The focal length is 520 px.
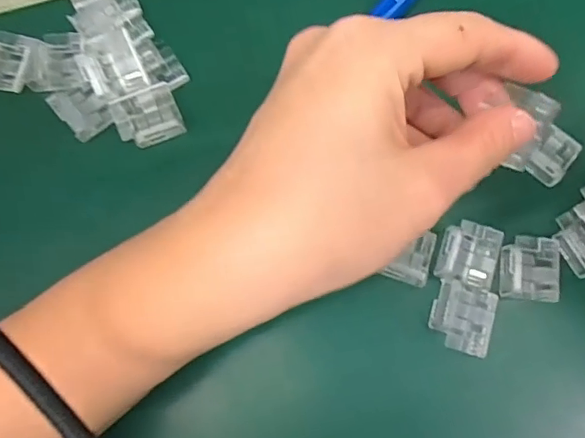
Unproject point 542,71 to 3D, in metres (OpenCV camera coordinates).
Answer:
(0.085, -0.050, 0.172)

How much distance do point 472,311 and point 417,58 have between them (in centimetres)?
12.7

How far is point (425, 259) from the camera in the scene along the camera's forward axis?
232mm

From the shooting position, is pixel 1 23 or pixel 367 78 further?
pixel 1 23

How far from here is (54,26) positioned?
0.27m

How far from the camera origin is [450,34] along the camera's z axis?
0.15 m

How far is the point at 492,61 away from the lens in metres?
0.16

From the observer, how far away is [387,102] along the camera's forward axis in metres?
0.14

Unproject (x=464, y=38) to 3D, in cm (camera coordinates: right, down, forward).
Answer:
(5.1, -5.3, 15.1)

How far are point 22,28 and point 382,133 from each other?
0.21m

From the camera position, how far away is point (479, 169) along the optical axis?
0.16 metres

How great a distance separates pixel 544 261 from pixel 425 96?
99mm

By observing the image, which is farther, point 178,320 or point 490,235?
point 490,235

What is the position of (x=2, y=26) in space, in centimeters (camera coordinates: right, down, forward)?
(-14.0, -9.4, 26.5)

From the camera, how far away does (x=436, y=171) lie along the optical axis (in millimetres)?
149

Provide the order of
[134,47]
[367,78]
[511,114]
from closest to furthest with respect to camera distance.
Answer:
1. [367,78]
2. [511,114]
3. [134,47]

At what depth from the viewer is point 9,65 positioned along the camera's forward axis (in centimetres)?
26.2

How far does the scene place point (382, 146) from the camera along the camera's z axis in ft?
0.47

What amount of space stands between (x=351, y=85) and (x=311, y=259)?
0.05 meters

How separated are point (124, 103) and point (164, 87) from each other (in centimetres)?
2.0

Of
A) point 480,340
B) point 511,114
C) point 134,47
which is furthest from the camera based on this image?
point 134,47

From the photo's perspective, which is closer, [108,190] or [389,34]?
[389,34]
